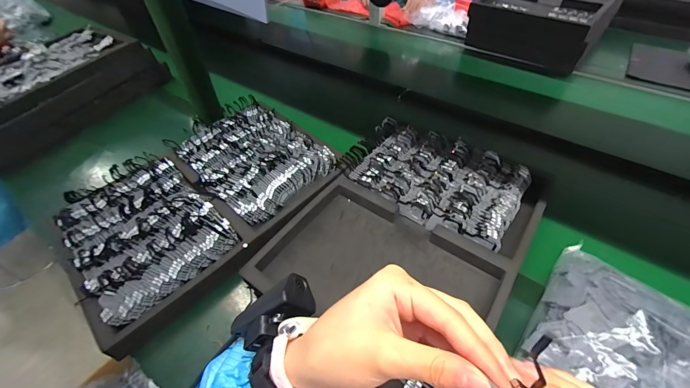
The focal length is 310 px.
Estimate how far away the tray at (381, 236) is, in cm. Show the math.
Opposite edges: (240, 273), (545, 203)
Actual size: about 47.8 cm
Size in pixels = sqrt((545 - 240)^2 + (273 - 203)^2) = 313 px
Distance from the camera = focal length * actual size / size in pixels = 310 * 47.8 / 313 = 47.3 cm
